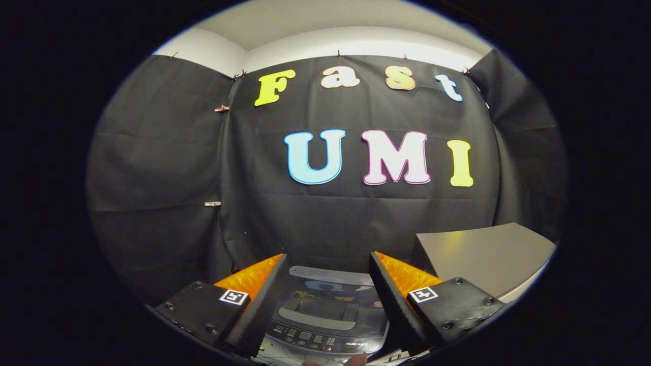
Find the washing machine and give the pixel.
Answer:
(328, 326)

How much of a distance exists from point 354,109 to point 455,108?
64.9 cm

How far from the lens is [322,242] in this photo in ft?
2.695

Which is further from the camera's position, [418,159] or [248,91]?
[248,91]

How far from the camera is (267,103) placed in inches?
34.41

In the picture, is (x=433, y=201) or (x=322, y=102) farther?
(x=322, y=102)

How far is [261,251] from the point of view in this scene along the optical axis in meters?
0.903

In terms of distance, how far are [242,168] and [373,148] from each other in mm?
753

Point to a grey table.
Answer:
(483, 253)

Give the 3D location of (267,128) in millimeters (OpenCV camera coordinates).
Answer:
(-370, -415, 870)

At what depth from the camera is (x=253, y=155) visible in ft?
2.893

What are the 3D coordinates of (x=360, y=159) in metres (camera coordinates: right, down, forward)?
(0.150, -0.168, 0.792)

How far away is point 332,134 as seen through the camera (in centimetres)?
81.2

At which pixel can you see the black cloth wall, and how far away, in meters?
(346, 213), 0.803 meters

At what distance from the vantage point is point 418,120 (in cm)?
73.2

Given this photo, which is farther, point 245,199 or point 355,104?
point 245,199

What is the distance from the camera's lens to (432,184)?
0.731 m

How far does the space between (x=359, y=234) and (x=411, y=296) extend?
0.760 metres

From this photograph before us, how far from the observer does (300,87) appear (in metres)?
0.837

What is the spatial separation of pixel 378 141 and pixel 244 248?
108.8cm
